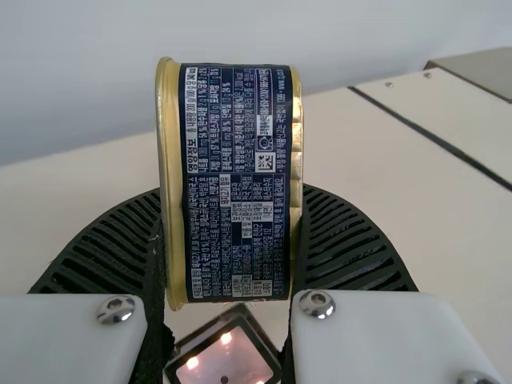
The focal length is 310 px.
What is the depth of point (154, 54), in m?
0.331
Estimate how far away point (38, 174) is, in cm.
24.7
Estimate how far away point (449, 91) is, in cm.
54.7
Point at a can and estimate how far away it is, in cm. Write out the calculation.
Position in the image: (230, 126)
Endpoints: (227, 65), (238, 300)
Span in pixels = sqrt((238 - 227)^2 + (300 - 65)^2) = 235 px
Physical span: about 8.1 cm
Depth = focal length * physical span / span in pixels = 310 * 8.1 / 235 = 10.7 cm
